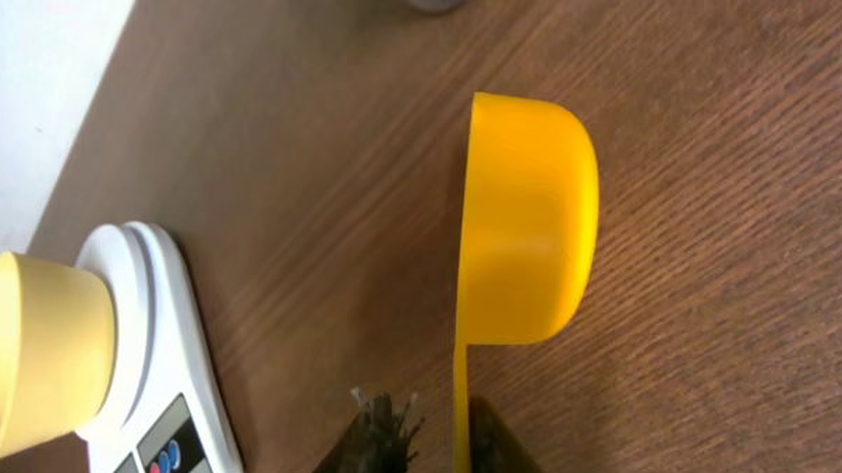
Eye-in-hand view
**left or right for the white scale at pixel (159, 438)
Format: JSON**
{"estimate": "left"}

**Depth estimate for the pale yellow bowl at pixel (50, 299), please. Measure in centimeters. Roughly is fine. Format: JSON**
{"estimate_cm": 24}

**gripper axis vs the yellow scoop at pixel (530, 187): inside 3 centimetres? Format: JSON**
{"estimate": false}

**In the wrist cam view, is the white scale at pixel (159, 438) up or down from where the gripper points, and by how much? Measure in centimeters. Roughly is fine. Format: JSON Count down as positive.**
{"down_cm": 13}

